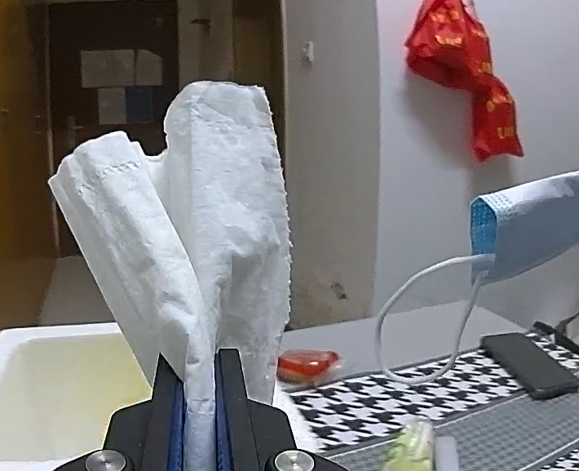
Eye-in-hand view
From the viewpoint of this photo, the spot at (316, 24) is 192 cm away.
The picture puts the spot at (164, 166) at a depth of 14 cm.
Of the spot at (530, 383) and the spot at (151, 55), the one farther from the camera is the spot at (151, 55).
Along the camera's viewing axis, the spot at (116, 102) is 371 cm out.
